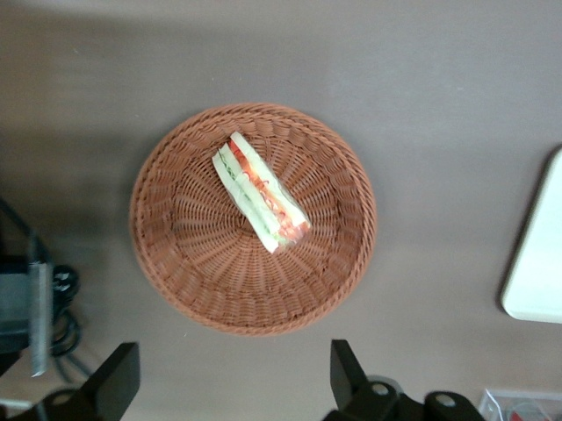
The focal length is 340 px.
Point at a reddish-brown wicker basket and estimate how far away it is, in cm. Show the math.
Position in the image: (157, 254)
Endpoints: (129, 219), (376, 219)
Apparent span = 376 - 129 = 247 px
Real span ≈ 29.4 cm
Depth = focal length × real span / apparent span = 340 × 29.4 / 247 = 40.5 cm
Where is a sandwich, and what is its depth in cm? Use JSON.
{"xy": [261, 192], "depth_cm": 35.2}
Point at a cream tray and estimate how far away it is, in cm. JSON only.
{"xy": [537, 254], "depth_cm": 49.2}
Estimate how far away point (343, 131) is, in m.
0.434
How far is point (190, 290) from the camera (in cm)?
45.3
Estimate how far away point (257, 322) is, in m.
0.452
